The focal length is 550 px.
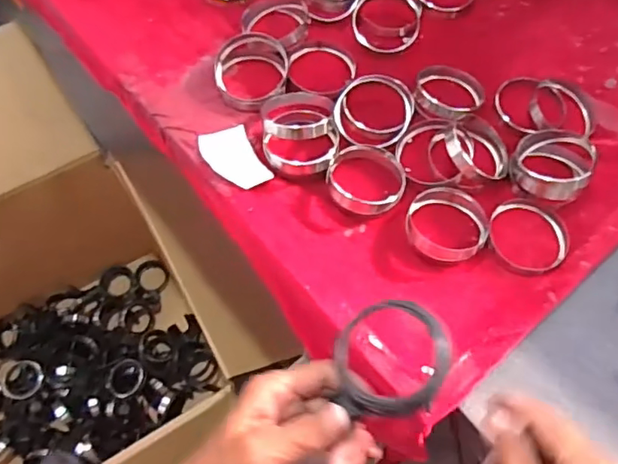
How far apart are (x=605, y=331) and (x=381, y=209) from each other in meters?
0.23

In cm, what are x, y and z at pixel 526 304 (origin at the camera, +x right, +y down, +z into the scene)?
(18.8, 6.3, 46.8)

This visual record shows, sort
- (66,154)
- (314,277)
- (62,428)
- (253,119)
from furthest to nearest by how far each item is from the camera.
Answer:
(66,154) > (62,428) > (253,119) > (314,277)

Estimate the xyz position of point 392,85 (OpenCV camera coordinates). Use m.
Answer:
(0.084, -0.145, 0.548)

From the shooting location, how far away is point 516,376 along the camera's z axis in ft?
1.50

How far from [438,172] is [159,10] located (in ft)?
1.15

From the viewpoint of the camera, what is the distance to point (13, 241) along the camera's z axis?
1032 mm

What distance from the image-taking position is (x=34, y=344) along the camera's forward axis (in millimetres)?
1114

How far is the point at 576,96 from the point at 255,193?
0.35 metres

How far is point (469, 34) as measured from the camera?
61.1cm

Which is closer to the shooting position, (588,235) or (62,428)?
(588,235)

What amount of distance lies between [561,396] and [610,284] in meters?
0.12

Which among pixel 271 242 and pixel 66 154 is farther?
pixel 66 154

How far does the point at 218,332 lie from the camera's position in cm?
80.4

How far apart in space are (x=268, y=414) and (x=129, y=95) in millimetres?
371

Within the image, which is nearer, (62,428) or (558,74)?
(558,74)

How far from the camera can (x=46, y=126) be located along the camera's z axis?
3.804 feet

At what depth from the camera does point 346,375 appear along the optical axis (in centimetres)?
34.2

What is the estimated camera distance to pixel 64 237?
3.631ft

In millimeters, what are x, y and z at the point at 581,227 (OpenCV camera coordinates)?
(257, -4, 511)

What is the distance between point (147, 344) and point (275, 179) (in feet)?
2.36

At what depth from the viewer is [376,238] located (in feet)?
1.62

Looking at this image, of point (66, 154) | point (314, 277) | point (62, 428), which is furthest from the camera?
point (66, 154)
